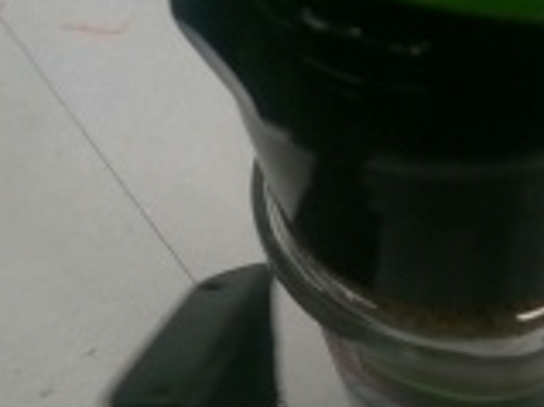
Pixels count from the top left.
the surface at (76, 22) or the surface at (159, 312) farther away - The surface at (76, 22)
Euclidean the surface at (159, 312)–the surface at (76, 22) - 10.3 cm
the surface at (15, 70) depth (from camera) - 22.1 cm
